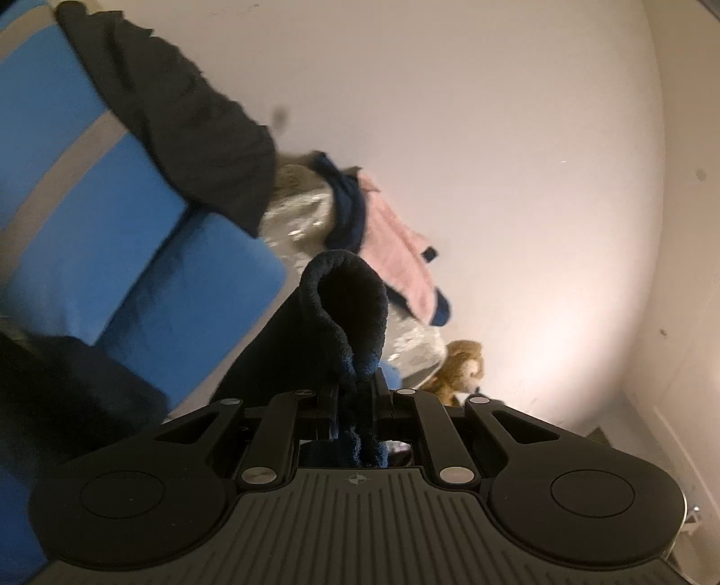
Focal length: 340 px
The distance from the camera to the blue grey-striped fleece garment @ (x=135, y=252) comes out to 34.0 cm.
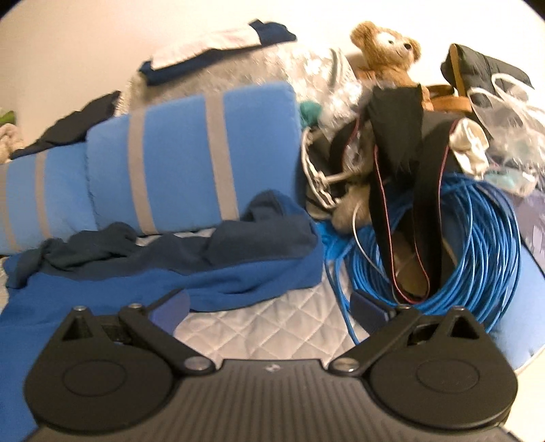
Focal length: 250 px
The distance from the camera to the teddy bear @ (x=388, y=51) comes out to 57.4 cm.
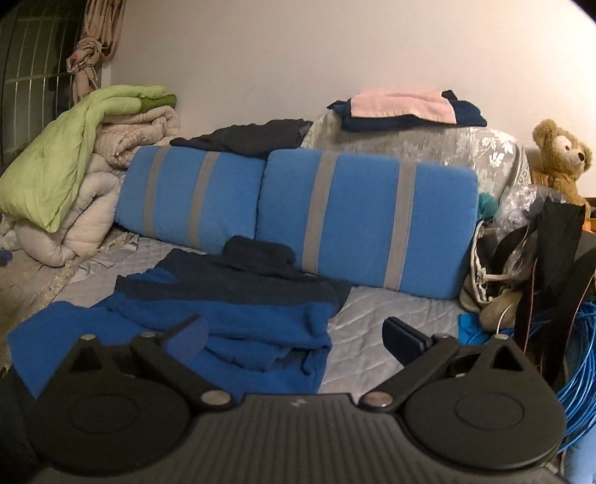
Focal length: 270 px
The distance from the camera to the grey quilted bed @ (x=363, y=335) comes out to 53.4 cm.
